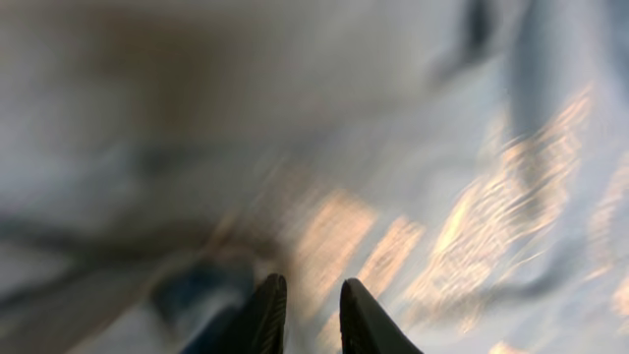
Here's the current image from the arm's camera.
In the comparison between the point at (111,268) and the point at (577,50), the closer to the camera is the point at (111,268).
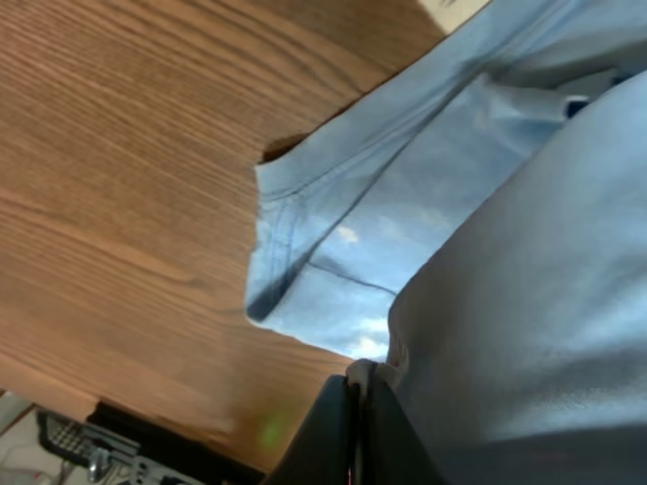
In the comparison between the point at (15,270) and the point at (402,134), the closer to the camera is the point at (402,134).
